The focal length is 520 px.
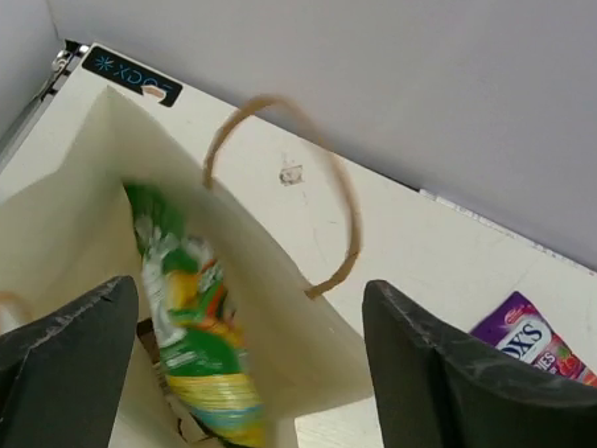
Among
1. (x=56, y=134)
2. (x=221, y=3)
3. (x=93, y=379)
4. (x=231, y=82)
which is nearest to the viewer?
(x=93, y=379)

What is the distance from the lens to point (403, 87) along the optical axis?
0.50m

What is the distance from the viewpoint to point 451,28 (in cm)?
42.6

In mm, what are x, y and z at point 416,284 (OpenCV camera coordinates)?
(128, 66, 572)

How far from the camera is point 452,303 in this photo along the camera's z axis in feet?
1.89

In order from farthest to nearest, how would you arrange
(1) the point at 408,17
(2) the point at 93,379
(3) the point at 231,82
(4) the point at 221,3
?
(3) the point at 231,82
(4) the point at 221,3
(1) the point at 408,17
(2) the point at 93,379

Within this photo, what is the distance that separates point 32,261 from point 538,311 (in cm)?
51.6

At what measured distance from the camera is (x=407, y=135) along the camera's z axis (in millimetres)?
557

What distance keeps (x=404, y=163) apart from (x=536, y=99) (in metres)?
0.17

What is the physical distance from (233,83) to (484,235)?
13.30 inches

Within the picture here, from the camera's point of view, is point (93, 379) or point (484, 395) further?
point (93, 379)

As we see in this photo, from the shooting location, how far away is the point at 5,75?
1.695 feet

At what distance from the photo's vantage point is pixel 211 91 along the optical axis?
60.2cm

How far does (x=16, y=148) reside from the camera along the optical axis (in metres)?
0.52

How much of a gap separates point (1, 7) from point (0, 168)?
15.6 centimetres

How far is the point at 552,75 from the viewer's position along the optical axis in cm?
43.2

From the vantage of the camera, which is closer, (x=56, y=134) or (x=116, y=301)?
(x=116, y=301)

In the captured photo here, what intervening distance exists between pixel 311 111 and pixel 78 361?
50.0cm

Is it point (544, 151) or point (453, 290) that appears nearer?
point (544, 151)

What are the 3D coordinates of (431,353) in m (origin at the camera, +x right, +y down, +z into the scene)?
(0.023, 0.023, 0.092)

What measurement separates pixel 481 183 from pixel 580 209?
0.10m

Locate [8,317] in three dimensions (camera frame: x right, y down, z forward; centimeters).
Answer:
(-26.7, 8.7, 45.8)

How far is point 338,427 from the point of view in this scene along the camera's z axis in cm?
49.4
